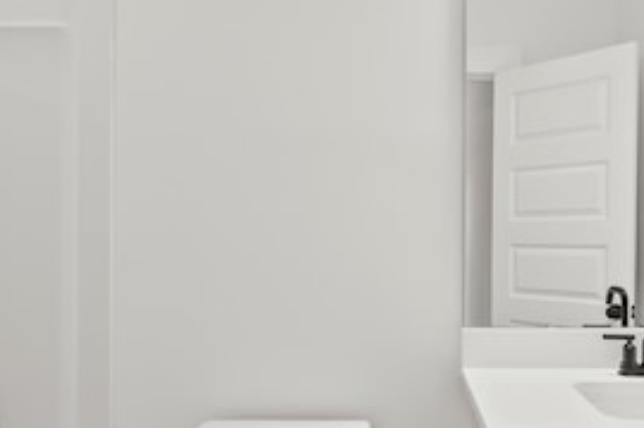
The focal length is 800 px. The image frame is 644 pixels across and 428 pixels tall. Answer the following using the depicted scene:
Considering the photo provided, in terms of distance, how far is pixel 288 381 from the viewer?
194 centimetres

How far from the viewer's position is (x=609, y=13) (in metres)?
1.88

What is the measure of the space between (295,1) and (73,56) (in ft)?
1.80

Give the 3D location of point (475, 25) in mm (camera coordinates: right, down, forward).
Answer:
(369, -445, 1918)

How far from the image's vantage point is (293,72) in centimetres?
199

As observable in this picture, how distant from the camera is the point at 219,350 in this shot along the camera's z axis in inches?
77.3

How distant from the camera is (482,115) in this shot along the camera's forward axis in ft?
6.28

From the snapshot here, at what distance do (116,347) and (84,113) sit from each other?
57 cm

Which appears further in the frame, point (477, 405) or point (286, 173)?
point (286, 173)

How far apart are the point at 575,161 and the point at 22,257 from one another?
134 centimetres

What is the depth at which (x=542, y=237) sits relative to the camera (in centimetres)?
187

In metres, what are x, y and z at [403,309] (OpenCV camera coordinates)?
(0.20, 0.24, 1.93)

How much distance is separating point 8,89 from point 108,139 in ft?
0.87

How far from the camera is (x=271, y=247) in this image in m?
1.97

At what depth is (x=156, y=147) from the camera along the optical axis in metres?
2.00

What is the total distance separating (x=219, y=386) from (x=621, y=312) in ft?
3.23

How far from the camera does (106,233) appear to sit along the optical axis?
1986 millimetres

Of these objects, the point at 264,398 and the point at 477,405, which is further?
the point at 264,398

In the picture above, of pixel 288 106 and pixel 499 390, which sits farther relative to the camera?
pixel 288 106

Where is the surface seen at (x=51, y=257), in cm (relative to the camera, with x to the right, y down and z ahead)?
(-64, 11, 199)

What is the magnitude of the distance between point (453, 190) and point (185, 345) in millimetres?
756
